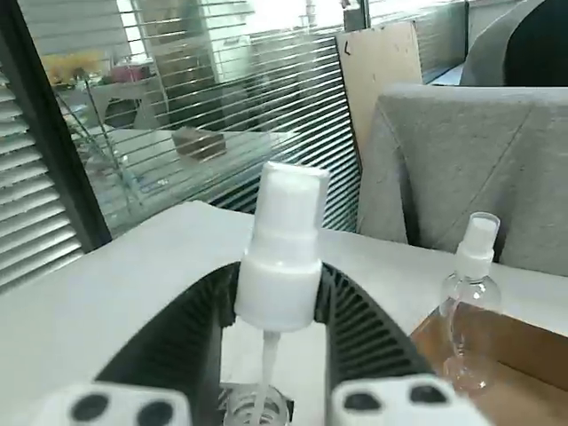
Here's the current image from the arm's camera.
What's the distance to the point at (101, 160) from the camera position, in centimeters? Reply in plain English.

From where the picture was taken, the point at (101, 160) is about 73.8 cm away.

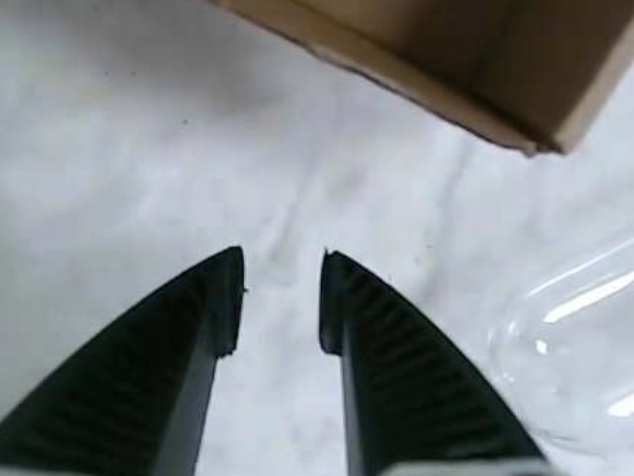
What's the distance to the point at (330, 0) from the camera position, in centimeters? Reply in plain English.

From where the picture was taken, the point at (330, 0) is about 14.5 cm away.

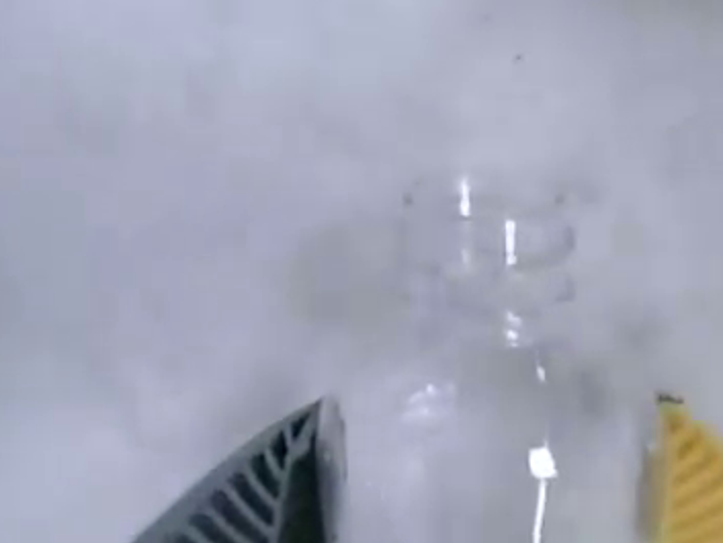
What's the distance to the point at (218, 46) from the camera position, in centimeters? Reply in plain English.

From where the picture was taken, the point at (218, 46) is about 12.2 cm away.

